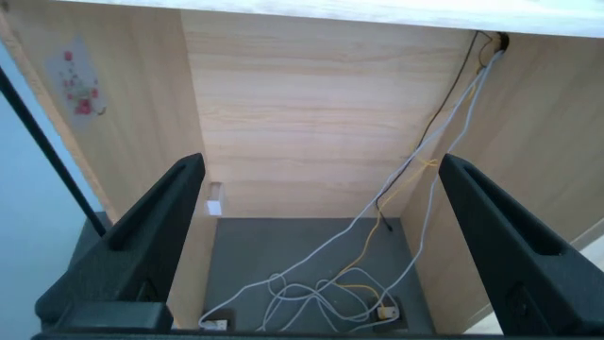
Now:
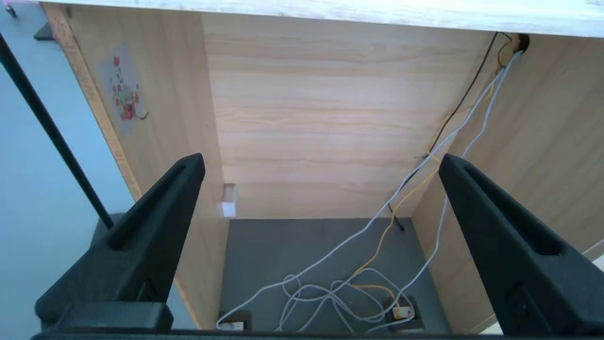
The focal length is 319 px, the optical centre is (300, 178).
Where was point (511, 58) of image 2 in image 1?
[492, 57]
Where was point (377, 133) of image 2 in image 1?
[362, 133]
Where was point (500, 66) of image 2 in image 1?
[481, 66]
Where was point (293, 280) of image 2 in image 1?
[278, 279]
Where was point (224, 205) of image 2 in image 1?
[209, 203]
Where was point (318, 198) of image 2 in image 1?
[305, 198]
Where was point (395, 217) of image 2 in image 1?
[383, 217]
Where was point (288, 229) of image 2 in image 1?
[275, 227]
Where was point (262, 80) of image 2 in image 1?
[244, 79]
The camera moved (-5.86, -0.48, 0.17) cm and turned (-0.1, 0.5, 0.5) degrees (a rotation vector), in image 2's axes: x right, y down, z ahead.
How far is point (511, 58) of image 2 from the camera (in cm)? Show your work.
In image 1: (492, 57)
Lens distortion: small
Without the rotation = (492, 57) rotated by (0.1, -0.5, -0.5) degrees = (487, 55)
Shift in x = 487 − 511 = -24 px
Pixels from centre = 487 − 300 = 187 px
Depth = (focal length × move right − pixels from centre × move ahead) / shift = (319 × (-5.86) − 187 × 0.17) / (-24) = (-1869.34 − 31.79) / (-24) = -1901.13 / (-24) = 79.2 cm
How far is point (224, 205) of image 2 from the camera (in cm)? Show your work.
In image 1: (209, 203)
Lens distortion: small
Without the rotation = (209, 203) rotated by (0.1, -0.5, -0.5) degrees = (206, 203)
Shift in x = 206 − 224 = -18 px
Pixels from centre = 206 − 300 = -94 px
Depth = (focal length × move right − pixels from centre × move ahead) / shift = (319 × (-5.86) − (-94) × 0.17) / (-18) = (-1869.34 − (-15.98)) / (-18) = -1853.36 / (-18) = 103.0 cm
